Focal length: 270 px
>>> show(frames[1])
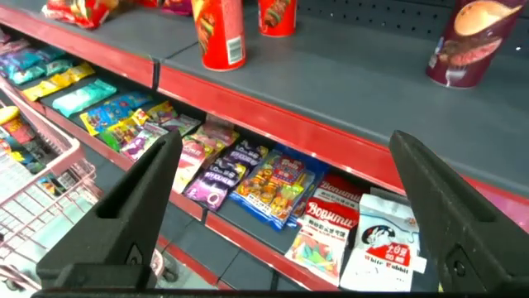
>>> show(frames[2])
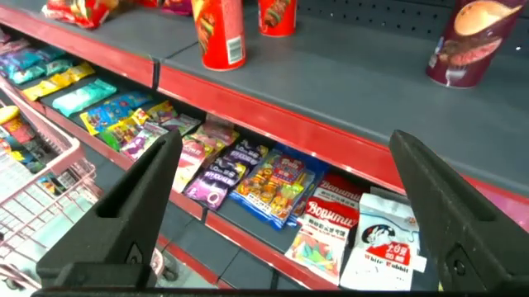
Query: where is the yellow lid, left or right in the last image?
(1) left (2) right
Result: 1
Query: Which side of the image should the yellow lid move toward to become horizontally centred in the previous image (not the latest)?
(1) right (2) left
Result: 1
